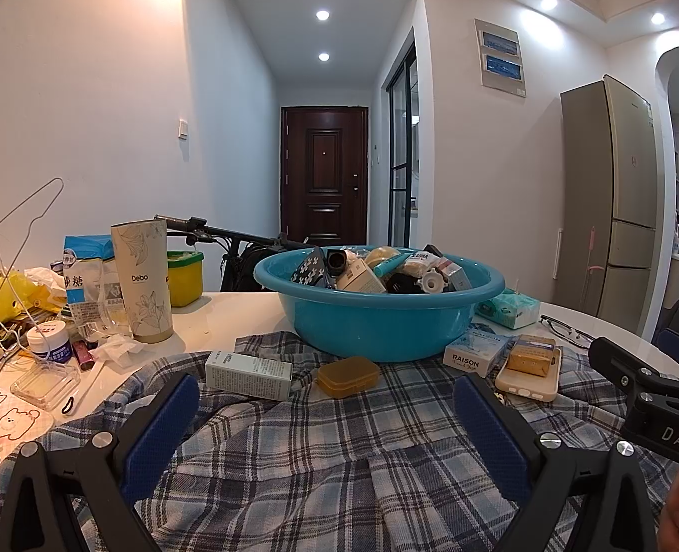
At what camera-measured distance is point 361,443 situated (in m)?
0.225

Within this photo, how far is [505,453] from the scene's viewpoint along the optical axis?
6.6 centimetres

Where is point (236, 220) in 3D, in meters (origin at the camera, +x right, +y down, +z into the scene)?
(-0.773, -0.420, 2.201)

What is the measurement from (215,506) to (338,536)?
0.081 m

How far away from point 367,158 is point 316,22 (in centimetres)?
223.8

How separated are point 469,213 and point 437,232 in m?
0.224

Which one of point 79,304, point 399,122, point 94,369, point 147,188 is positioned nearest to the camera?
point 94,369

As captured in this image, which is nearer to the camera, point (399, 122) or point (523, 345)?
point (523, 345)

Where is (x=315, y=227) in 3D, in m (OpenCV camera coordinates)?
(-0.338, -0.679, 4.288)

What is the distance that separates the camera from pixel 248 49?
6.615ft

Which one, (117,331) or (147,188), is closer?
(117,331)

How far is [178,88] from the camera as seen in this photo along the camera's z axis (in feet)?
3.570

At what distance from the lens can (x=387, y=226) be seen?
3.332m

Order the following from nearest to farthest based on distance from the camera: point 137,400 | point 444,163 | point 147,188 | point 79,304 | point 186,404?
point 186,404 → point 137,400 → point 79,304 → point 147,188 → point 444,163

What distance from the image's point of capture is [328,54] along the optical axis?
2642 mm

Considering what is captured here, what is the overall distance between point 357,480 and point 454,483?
0.072 meters

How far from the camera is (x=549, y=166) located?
152.6 cm

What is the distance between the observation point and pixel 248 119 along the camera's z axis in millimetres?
2327

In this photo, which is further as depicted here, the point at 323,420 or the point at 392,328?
the point at 392,328

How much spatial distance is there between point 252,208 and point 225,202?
73.0 centimetres

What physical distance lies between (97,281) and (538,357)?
22.92 inches

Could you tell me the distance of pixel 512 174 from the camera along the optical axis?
1.544 meters

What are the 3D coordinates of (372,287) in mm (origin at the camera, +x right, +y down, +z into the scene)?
(45, 16, 415)
